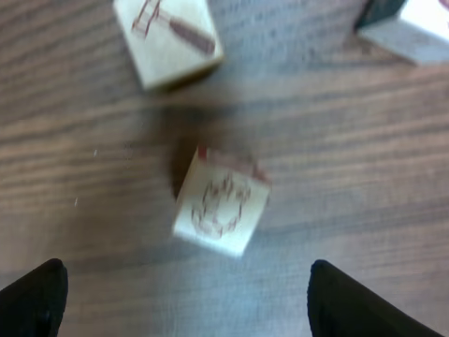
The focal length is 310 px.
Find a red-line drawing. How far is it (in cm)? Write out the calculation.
Position in the image: (187, 36)
Edge pixels: (138, 15), (207, 34)
Size in the image = √((207 − 138)² + (34 − 15)²) = 72 px
Actual size ≈ 2.3 cm
Depth = focal length × actual size ÷ size in the image = 310 × 2.3 ÷ 72 = 9.9 cm
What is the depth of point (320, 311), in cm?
8.7
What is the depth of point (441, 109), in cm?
12.6
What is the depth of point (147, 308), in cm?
16.1
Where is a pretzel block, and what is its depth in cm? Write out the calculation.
Position in the image: (168, 28)
Edge pixels: (129, 47), (211, 20)
Size in the image = √((211 − 129)² + (47 − 20)²) = 86 px
Actual size ≈ 2.9 cm
Depth = focal length × actual size ÷ size in the image = 310 × 2.9 ÷ 86 = 10.5 cm
